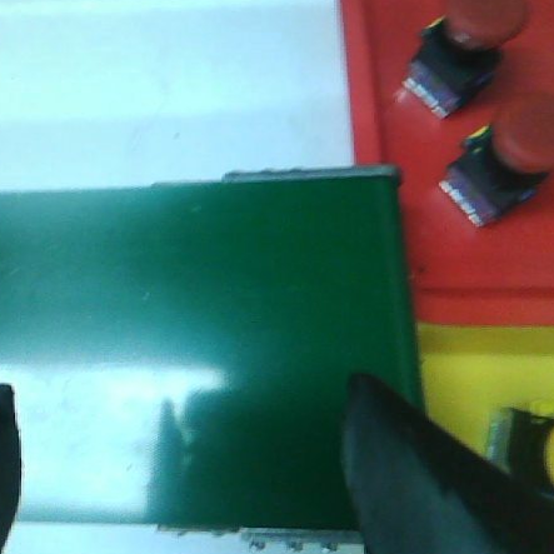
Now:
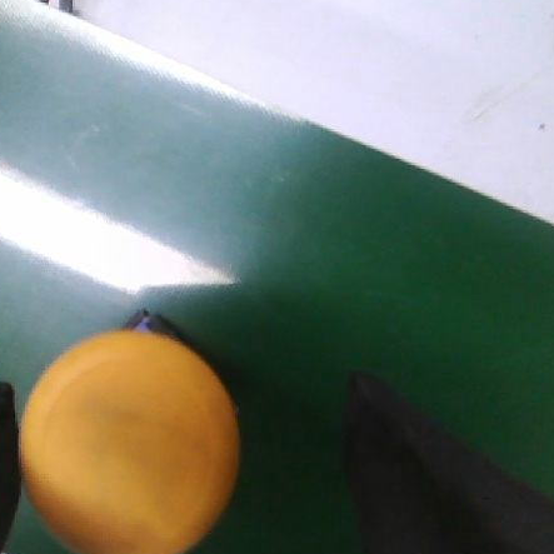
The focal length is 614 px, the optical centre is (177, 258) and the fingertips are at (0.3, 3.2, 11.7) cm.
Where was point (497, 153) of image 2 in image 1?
[155, 161]
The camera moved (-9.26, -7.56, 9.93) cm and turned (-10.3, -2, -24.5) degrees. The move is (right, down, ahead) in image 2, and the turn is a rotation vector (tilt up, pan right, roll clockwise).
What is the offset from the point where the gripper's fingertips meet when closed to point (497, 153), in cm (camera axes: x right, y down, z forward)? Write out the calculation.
Same point in image 1: (155, 161)
Lens distortion: small
With the camera's turn undone = (155, 161) rotated by (10.3, 2, 24.5) degrees = (244, 51)
Shift in x = 244 - 497 = -253 px
Pixels from centre = 244 - 177 = 67 px
Depth = (focal length * move right - pixels from centre * move ahead) / shift = (614 * (-9.26) - 67 * 9.93) / (-253) = (-5685.64 - 665.31) / (-253) = -6350.95 / (-253) = 25.1 cm
Right of the camera: about 12.9 cm
Down from the camera: about -4.2 cm
Offset = (right, down, depth) - fingertips = (12.9, -4.2, 25.1) - (0.3, 3.2, 11.7) = (12.6, -7.4, 13.4) cm
Would closing now pinch that exact spot? no
